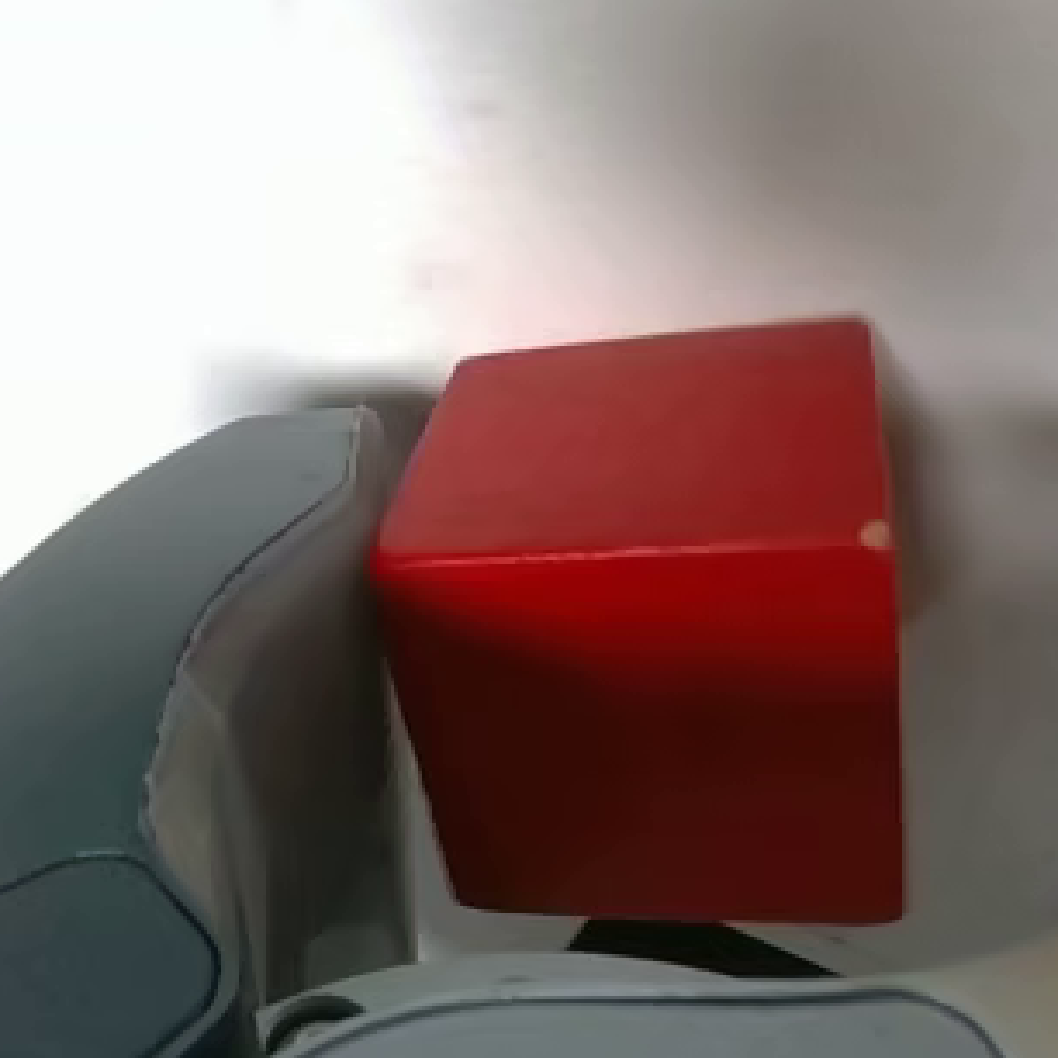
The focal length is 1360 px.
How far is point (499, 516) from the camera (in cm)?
10.9
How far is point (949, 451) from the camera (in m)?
0.131
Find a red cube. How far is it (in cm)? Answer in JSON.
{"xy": [655, 620], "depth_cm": 10.3}
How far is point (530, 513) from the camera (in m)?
0.109
